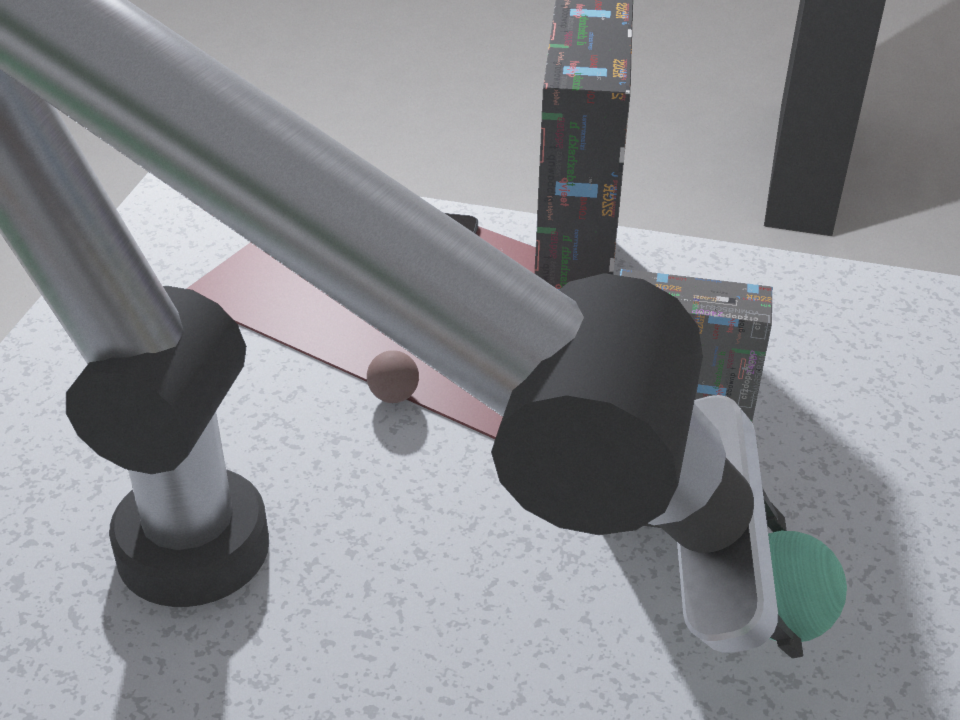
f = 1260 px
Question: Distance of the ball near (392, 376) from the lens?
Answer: approximately 36.6 inches

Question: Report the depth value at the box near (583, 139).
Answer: approximately 34.7 inches

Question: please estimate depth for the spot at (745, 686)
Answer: approximately 30.2 inches

